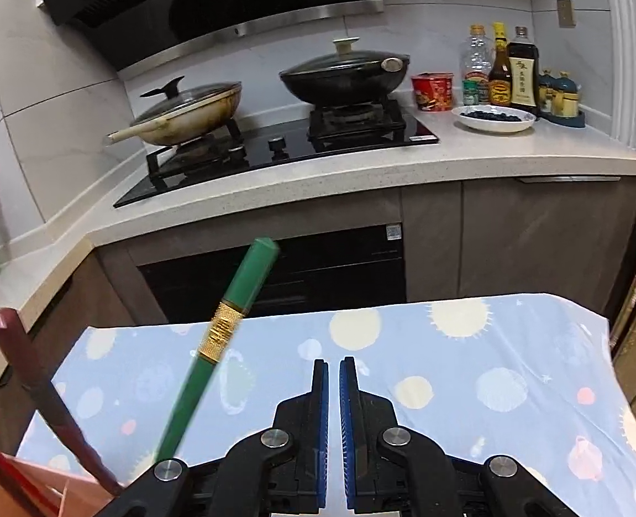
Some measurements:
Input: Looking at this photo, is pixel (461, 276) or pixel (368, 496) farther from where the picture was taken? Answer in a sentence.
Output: Seen from the camera, of pixel (461, 276) and pixel (368, 496) the further one is pixel (461, 276).
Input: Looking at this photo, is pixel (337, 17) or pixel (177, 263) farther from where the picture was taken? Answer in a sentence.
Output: Seen from the camera, of pixel (337, 17) and pixel (177, 263) the further one is pixel (337, 17).
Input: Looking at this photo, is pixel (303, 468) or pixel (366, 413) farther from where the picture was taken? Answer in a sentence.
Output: Seen from the camera, of pixel (303, 468) and pixel (366, 413) the further one is pixel (366, 413).
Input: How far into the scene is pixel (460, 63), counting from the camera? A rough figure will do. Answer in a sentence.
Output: Pixel (460, 63) sits 93 centimetres from the camera.
